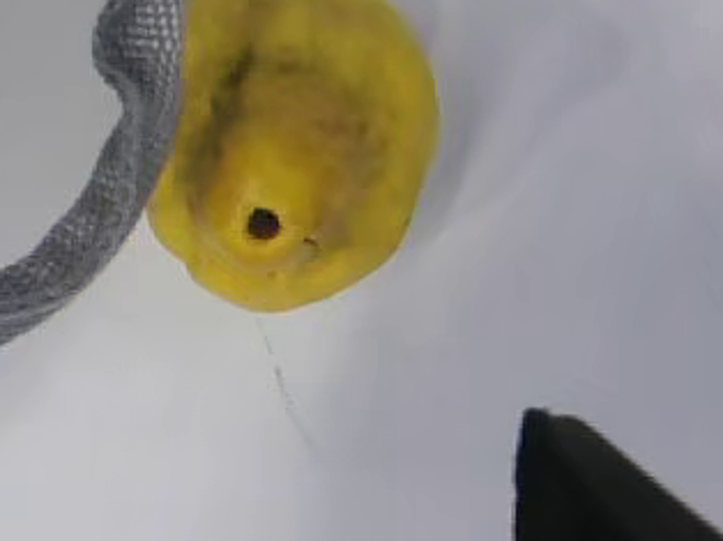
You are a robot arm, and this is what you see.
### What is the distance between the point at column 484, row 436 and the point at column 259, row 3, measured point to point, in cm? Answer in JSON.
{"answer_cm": 14.4}

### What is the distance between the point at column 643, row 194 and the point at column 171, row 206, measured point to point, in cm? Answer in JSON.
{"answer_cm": 14.6}

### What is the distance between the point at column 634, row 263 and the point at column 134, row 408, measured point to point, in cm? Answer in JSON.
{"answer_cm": 14.3}

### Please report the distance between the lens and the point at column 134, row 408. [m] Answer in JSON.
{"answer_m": 0.300}

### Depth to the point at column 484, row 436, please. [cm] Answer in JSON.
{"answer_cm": 31.7}

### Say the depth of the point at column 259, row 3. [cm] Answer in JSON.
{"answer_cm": 22.8}

